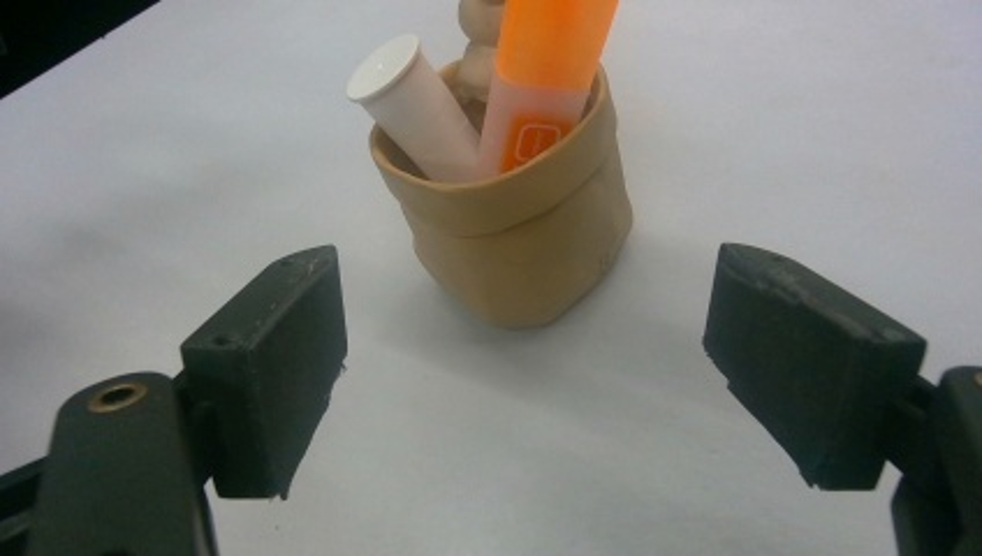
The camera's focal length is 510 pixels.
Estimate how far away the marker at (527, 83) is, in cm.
13.4
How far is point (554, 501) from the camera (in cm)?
15.5
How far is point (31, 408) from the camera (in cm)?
21.8
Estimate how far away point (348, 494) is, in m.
0.168
